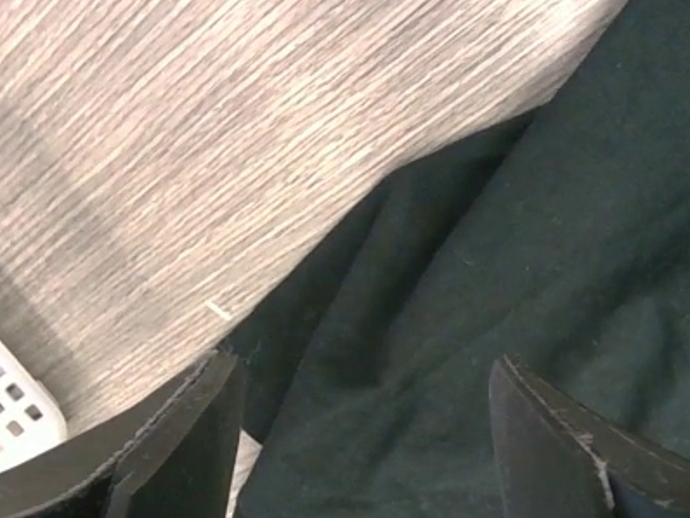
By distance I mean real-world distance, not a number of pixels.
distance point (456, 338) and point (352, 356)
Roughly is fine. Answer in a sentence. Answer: The direct distance between point (456, 338) and point (352, 356) works out to 4 centimeters.
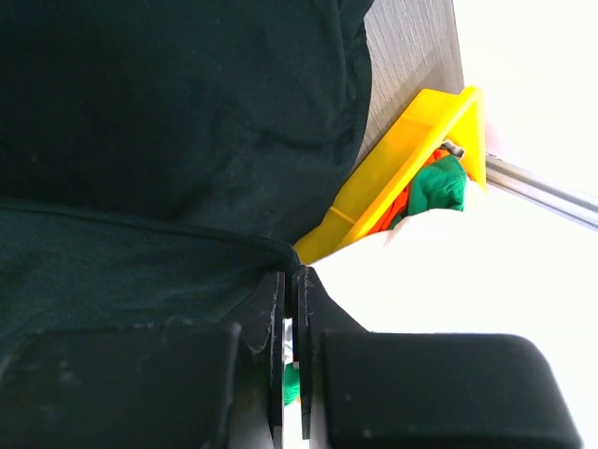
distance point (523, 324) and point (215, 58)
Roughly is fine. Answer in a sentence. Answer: The direct distance between point (523, 324) and point (215, 58) works out to 48 centimeters.
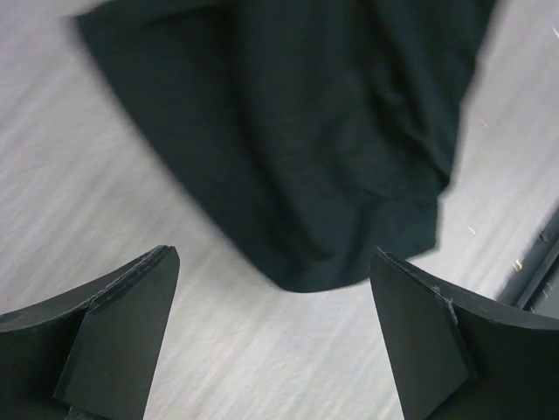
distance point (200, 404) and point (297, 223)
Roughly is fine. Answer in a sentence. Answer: The direct distance between point (200, 404) and point (297, 223) works out to 15 centimeters.
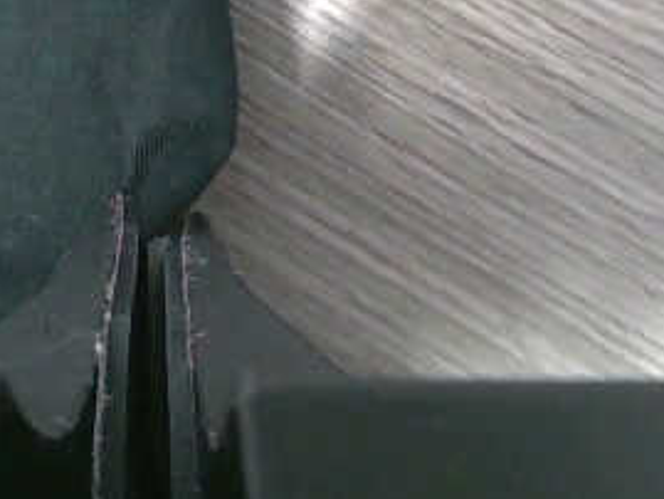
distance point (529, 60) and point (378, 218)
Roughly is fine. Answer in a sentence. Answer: The direct distance between point (529, 60) and point (378, 218) works out to 3 centimeters.
